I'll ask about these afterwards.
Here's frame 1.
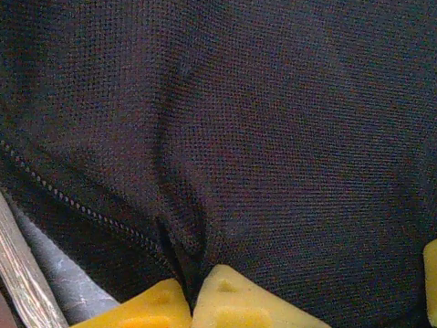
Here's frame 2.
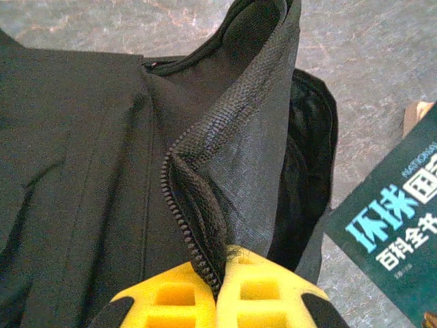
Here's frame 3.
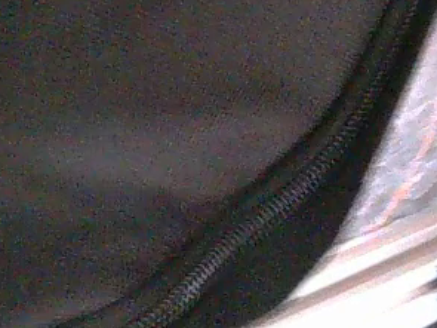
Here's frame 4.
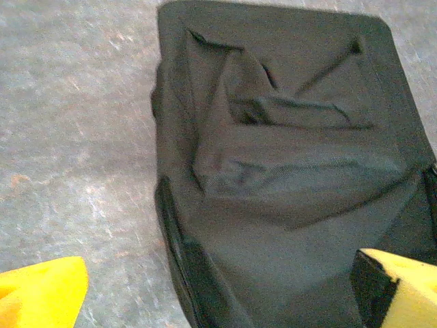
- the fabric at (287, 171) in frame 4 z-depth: 23.5 centimeters
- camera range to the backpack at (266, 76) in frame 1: 13.8 centimeters
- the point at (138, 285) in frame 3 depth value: 24.9 centimeters
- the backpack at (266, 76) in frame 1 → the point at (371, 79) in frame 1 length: 4.3 centimeters
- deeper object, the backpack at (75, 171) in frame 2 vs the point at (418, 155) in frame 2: the backpack at (75, 171) in frame 2
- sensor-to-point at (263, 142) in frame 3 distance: 26.0 centimeters
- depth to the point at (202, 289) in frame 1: 8.2 centimeters
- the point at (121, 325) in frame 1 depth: 6.9 centimeters
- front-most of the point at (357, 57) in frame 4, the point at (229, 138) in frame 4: the point at (229, 138) in frame 4
